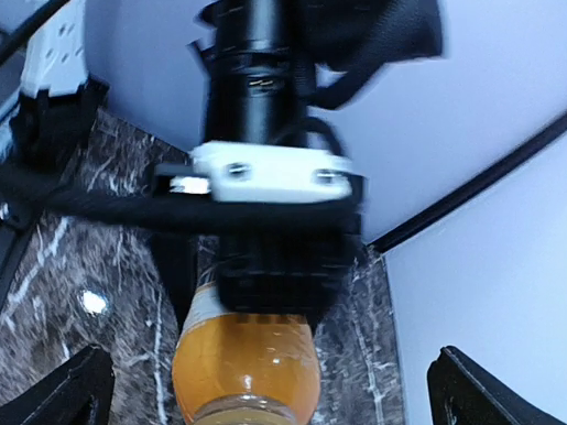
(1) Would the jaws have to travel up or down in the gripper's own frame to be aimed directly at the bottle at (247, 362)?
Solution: Down
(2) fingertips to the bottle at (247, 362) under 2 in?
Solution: Yes
